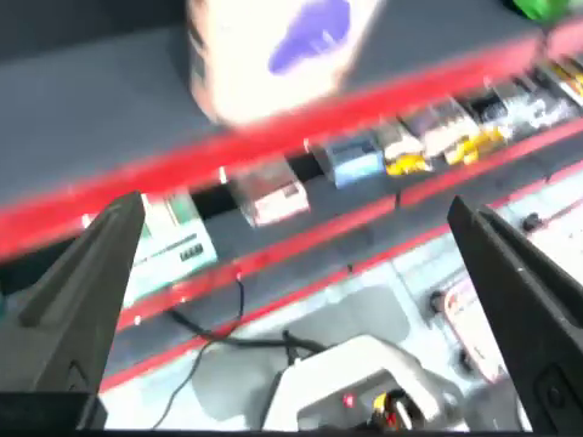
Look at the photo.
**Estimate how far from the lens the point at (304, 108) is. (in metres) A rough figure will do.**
Around 0.37 metres.

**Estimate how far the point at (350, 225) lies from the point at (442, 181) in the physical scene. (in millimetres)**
Around 250 millimetres.

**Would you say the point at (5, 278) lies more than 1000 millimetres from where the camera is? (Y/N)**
N.

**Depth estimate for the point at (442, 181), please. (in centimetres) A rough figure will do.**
Around 90 centimetres.

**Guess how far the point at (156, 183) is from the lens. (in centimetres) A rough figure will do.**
Around 34 centimetres.

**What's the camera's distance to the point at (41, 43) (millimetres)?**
Around 355 millimetres.

